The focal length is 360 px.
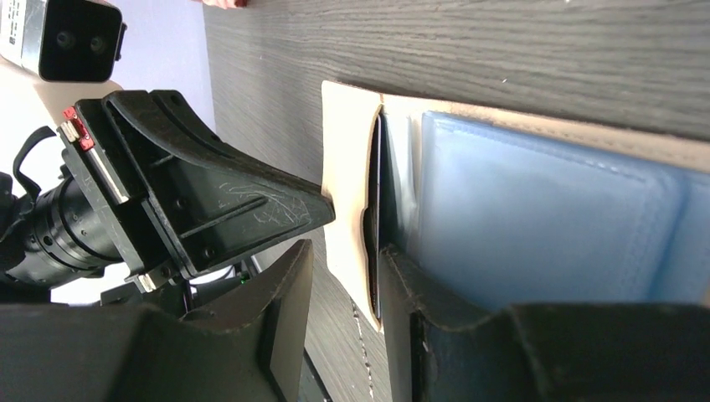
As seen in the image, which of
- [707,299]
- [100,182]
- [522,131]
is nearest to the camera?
[707,299]

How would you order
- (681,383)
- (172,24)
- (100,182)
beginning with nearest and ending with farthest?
(681,383) → (100,182) → (172,24)

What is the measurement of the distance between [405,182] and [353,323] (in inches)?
4.17

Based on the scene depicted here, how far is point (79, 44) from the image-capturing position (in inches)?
7.22

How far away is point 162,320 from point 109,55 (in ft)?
0.714

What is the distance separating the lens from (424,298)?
86 mm

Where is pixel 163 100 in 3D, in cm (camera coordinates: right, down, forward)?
(-10.1, -5.6, 19.4)

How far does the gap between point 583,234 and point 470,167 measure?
33mm

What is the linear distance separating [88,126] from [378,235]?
5.60 inches

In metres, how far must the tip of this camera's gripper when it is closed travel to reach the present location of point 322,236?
0.074

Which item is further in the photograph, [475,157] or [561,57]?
[475,157]

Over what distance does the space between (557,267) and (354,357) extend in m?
0.154

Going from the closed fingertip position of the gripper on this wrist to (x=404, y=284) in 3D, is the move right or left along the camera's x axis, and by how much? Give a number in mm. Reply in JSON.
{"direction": "right", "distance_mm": 17}

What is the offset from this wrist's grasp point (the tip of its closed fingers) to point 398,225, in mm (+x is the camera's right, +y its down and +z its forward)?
(21, -10, -11)

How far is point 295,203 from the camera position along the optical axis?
182mm

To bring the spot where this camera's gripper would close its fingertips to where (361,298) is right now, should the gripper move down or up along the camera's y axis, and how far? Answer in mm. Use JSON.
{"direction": "down", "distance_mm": 27}

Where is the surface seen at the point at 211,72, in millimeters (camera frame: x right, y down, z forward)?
(-190, -182, 492)

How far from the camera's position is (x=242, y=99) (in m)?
0.353

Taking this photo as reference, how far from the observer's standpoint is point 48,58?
173mm

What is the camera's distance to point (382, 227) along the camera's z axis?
14.9cm

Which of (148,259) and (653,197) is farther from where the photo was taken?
(148,259)

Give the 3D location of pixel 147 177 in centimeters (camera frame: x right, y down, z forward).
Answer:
(-10.0, -1.4, 17.7)

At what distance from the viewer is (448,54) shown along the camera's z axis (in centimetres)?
10.6

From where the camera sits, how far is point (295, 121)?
23.1cm

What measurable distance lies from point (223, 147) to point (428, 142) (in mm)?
125

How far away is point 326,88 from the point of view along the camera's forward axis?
0.580 ft
